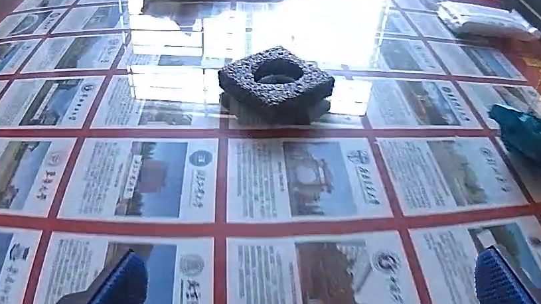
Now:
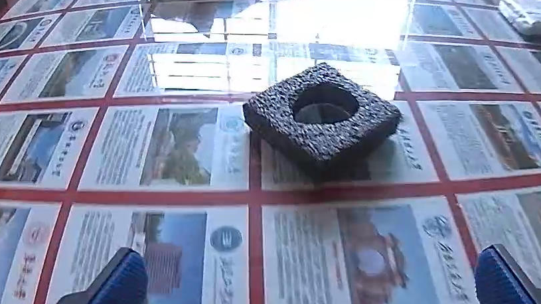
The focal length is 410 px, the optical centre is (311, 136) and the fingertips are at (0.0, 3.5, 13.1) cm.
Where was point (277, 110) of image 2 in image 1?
[242, 75]
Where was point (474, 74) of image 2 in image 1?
[405, 59]
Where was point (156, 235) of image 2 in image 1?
[150, 156]
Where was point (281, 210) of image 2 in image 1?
[242, 141]
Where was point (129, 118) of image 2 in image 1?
[130, 82]
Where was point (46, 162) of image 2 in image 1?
[63, 112]
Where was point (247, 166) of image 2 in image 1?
[219, 114]
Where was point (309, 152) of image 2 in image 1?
[263, 100]
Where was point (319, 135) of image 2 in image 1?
[271, 90]
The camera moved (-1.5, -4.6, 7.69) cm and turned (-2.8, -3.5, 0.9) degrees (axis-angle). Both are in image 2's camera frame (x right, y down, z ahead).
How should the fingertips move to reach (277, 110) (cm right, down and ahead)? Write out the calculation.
Same point in image 1: (242, 75)
Lens distortion: small
Corrected for the turn = (242, 75) rotated by (2.8, 3.5, -0.9) degrees = (266, 56)
Shift in y = 56 - 110 = -54 px
Pixels from centre = 56 - 136 = -80 px
Depth = (focal length * move down - pixels from centre * move ahead) / shift = (410 * (-4.6) - (-80) * 7.69) / (-54) = (-1886 - (-615.2)) / (-54) = -1270.8 / (-54) = 23.5 cm
Right of the camera = (x - centre x) * depth / focal length = (277 - 311) * 23.5 / 410 = -1.9 cm
Down from the camera = (y - centre y) * depth / focal length = (110 - 136) * 23.5 / 410 = -1.5 cm
From the fingertips = (right, down, depth) - fingertips = (-1.9, -1.5, 23.5) - (0.0, 3.5, 13.1) = (-1.9, -5.0, 10.4) cm
Between the fingers? no
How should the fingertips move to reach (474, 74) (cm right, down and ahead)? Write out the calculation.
Same point in image 1: (405, 59)
Lens distortion: too large to triangulate
Estimated depth ≈ 30.8 cm
Right of the camera ≈ 13.2 cm
Down from the camera ≈ -5.0 cm
From the fingertips = (right, down, depth) - fingertips = (13.2, -5.0, 30.8) - (0.0, 3.5, 13.1) = (13.2, -8.5, 17.7) cm
Between the fingers? no
